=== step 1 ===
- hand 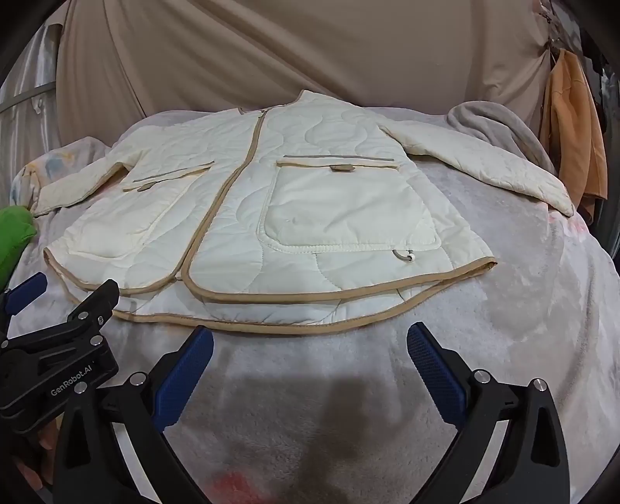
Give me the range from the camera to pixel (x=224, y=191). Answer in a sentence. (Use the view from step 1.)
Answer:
The camera is 24.8 cm from pixel (x=224, y=191).
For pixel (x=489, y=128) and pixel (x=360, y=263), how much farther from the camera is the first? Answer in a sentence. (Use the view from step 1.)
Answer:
Pixel (x=489, y=128) is farther by 22.6 cm.
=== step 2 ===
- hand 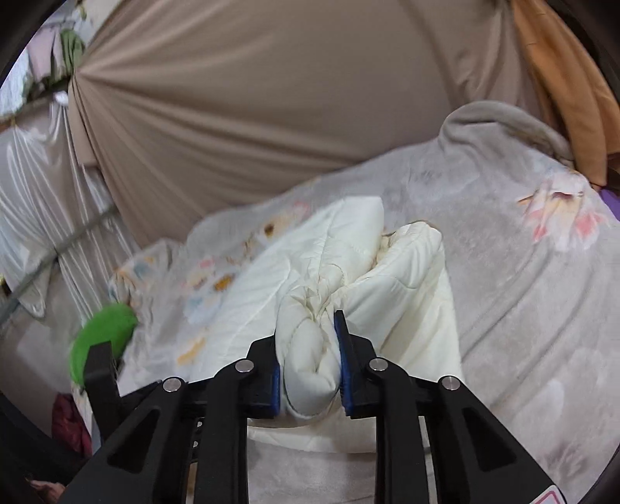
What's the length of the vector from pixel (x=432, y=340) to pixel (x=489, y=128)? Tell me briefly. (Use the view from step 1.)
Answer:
About 62.2 cm.
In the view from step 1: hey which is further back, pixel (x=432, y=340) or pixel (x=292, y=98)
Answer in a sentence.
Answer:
Pixel (x=292, y=98) is the farther one.
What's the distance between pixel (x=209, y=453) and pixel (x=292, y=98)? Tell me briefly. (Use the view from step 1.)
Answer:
Around 71.0 cm, point to point.
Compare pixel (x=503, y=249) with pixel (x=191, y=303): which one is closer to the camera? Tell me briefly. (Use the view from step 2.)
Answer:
pixel (x=503, y=249)
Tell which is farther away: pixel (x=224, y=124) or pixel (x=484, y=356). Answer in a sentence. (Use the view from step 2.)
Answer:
Pixel (x=224, y=124) is farther.
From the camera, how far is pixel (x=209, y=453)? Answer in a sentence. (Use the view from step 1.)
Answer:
Pixel (x=209, y=453) sits about 9.2 cm away.
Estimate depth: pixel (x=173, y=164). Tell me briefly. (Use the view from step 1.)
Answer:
Depth: 32.4 cm.
